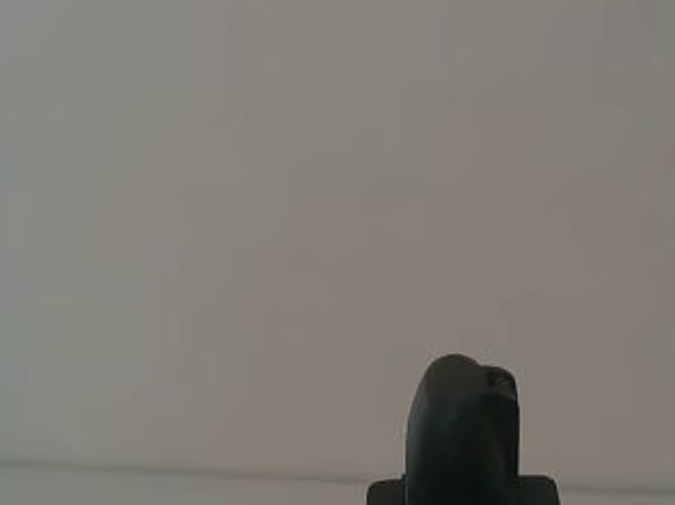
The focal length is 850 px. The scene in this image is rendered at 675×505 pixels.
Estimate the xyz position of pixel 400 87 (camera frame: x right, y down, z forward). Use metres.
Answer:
(0.039, -0.100, 0.534)

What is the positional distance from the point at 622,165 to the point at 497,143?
0.249ft

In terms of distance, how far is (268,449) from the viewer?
681 millimetres

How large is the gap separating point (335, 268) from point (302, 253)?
1.01 inches

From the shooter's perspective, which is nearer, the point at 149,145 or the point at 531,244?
the point at 531,244

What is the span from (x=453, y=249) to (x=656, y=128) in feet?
0.484

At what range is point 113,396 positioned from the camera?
726 millimetres

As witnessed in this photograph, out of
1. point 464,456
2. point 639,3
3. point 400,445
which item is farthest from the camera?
point 400,445

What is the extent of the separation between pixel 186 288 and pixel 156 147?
0.106 m

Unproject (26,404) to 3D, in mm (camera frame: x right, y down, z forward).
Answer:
(-274, 136, 773)

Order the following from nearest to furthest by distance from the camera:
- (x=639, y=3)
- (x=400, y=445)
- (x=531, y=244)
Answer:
1. (x=639, y=3)
2. (x=531, y=244)
3. (x=400, y=445)

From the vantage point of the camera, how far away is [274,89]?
0.570m

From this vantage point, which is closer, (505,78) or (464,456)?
(464,456)

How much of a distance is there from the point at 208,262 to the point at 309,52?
0.177 meters

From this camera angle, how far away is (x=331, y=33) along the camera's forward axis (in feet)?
1.781

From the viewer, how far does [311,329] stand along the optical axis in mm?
623

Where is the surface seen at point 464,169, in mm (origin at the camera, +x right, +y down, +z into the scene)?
(80, -51, 532)

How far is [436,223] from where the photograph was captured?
551mm

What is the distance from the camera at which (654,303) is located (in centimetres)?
50.6

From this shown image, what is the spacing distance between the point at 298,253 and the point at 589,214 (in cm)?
20.6

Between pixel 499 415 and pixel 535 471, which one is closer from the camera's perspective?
pixel 499 415

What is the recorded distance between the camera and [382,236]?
22.51 inches

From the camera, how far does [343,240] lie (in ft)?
1.922
